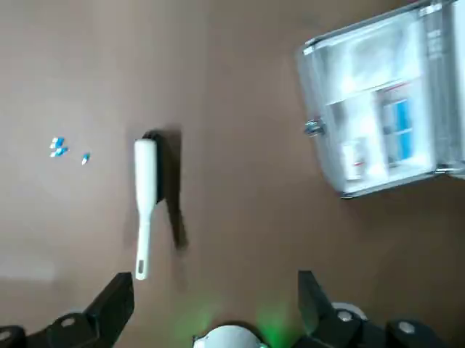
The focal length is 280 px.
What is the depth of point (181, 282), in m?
0.655
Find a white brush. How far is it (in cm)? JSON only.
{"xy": [144, 203], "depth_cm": 54.6}
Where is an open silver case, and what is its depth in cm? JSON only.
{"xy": [378, 138], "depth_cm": 44.3}
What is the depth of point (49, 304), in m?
0.693
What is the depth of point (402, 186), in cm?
55.4
